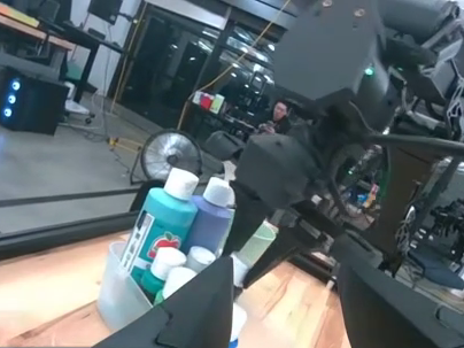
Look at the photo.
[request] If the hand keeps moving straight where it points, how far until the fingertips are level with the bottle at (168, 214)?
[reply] 22.0 centimetres
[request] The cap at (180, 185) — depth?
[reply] 34.6 centimetres
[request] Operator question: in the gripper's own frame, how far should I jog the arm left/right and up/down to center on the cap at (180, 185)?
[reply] Left 8.3 centimetres / down 4.3 centimetres
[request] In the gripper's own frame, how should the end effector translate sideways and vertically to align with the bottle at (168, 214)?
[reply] Left 9.3 centimetres / down 6.6 centimetres
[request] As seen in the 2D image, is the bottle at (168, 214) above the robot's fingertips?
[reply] Yes
